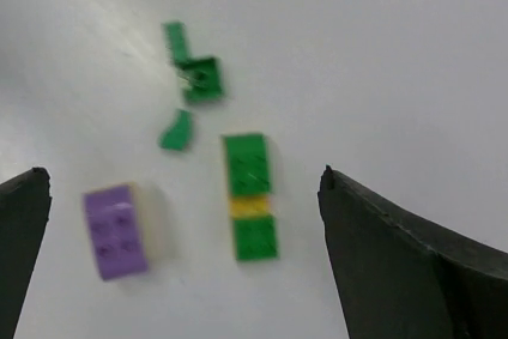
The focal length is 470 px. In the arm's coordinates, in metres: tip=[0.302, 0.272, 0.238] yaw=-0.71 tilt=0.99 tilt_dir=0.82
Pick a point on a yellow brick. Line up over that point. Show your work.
Yellow brick: pixel (243, 207)
Spot straight below the gripper: (181, 177)
Offset right in the image ≈ 0.048 m
Offset up in the image ≈ -0.023 m
Image right, in the arm's axes = (cos(yaw), sin(yaw)) = (cos(-0.71), sin(-0.71)) = (0.758, -0.652)
Image up, in the arm's axes = (-sin(yaw), cos(yaw)) = (0.652, 0.758)
Move = offset right · image right + offset up · image up = 0.048 · (0.758, -0.652) + (-0.023) · (0.652, 0.758) = (0.021, -0.049) m
Target = tip + move = (0.302, 0.272) + (0.021, -0.049) = (0.323, 0.223) m
Length of the move = √(0.021² + (-0.049)²) = 0.053 m
Lined up to begin with (within 0.02 m)? 0.053 ≥ 0.02, so no
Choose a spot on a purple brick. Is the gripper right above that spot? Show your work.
Purple brick: pixel (110, 207)
Spot straight below the gripper: (181, 177)
Offset right in the image ≈ -0.047 m
Offset up in the image ≈ -0.021 m
Image right, in the arm's axes = (cos(yaw), sin(yaw)) = (cos(-0.71), sin(-0.71)) = (0.758, -0.652)
Image up, in the arm's axes = (-sin(yaw), cos(yaw)) = (0.652, 0.758)
Move = offset right · image right + offset up · image up = -0.047 · (0.758, -0.652) + (-0.021) · (0.652, 0.758) = (-0.049, 0.015) m
Target = tip + move = (0.302, 0.272) + (-0.049, 0.015) = (0.253, 0.287) m
Length of the move = √((-0.049)² + 0.015²) = 0.051 m
Lined up (within 0.02 m)? 0.051 ≥ 0.02, so no
